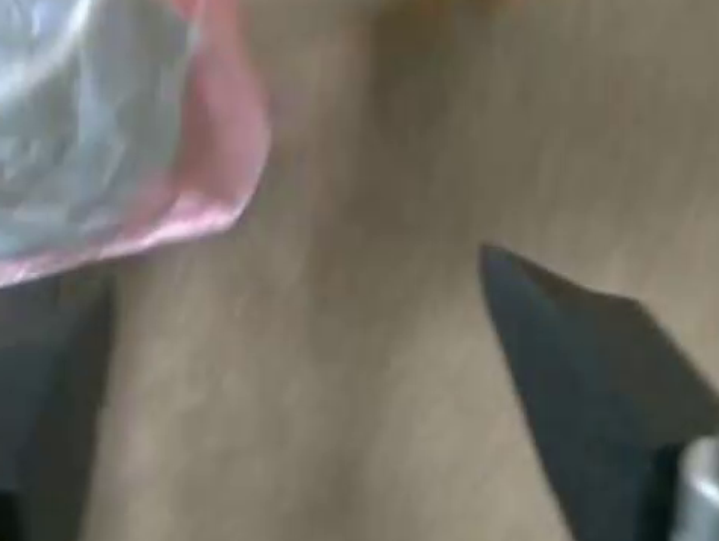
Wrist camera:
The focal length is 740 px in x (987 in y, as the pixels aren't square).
Does the camera see point (200, 531) at a greater distance than point (633, 264)? Yep
which of point (653, 178) and point (303, 335) does the camera see from farther away point (303, 335)
Along the viewing direction, how far away is point (327, 328)? In mm, please. Number only. 609
Estimate the distance from the camera to point (306, 375). In mm, please. Number only. 608
For the log: distance between point (200, 531) and point (527, 125)? In mm, please. Number only. 364
depth of point (527, 125)
In mm, please. Number only. 577
